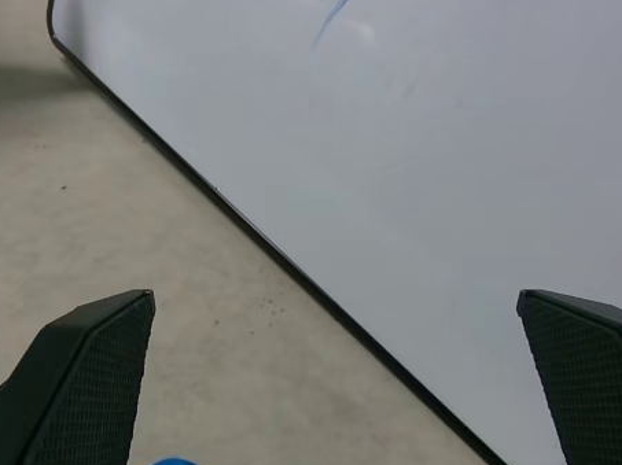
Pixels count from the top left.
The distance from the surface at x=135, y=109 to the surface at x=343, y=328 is fourteen centimetres.
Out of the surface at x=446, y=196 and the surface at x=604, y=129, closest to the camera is the surface at x=604, y=129.
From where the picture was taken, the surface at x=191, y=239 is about twenty-one centimetres away.
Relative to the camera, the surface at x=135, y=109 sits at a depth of twenty-five centimetres.
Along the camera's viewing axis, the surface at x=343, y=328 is nineteen centimetres out.
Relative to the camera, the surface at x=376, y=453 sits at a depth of sixteen centimetres.
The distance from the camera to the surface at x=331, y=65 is eighteen centimetres.
